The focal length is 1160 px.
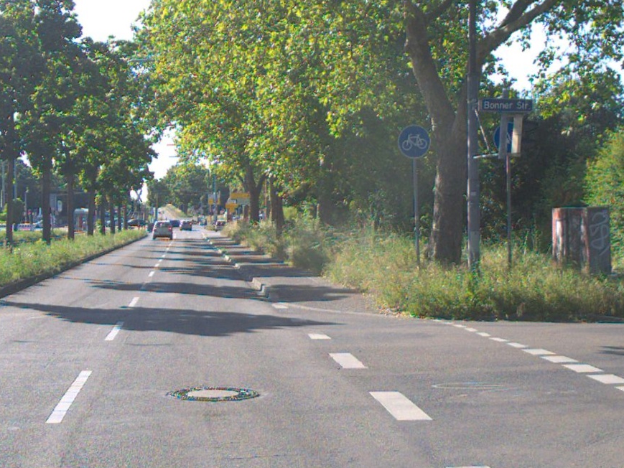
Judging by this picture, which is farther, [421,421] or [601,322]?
[601,322]

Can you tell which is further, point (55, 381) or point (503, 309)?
point (503, 309)

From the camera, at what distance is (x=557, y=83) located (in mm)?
25823

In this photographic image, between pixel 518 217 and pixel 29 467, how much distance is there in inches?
1210

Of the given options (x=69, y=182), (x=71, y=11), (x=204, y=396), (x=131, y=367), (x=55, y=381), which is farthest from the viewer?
(x=69, y=182)

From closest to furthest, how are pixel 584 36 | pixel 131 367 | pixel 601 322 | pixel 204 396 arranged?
pixel 204 396 → pixel 131 367 → pixel 601 322 → pixel 584 36

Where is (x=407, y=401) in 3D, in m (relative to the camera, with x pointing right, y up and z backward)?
(0.77, -1.29, -9.52)

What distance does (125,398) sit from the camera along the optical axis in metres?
9.70

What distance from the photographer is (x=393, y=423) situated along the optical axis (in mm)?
8482

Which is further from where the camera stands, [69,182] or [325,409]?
[69,182]

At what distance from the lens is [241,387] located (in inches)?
407

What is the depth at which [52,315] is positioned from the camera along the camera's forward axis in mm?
18149

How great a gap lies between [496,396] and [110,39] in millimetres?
36899

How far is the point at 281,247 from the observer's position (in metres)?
43.2

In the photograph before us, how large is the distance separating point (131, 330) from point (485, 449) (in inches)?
347

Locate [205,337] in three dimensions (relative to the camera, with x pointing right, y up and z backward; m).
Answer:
(-1.35, -1.26, -14.74)

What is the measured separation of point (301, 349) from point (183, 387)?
3.27 m

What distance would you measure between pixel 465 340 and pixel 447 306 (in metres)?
4.24

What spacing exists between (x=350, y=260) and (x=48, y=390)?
1756cm

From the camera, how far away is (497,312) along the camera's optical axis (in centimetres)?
1794

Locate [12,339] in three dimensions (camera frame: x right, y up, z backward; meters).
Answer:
(-3.73, -1.26, -14.22)

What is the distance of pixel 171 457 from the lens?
7214mm

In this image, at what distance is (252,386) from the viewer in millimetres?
10397
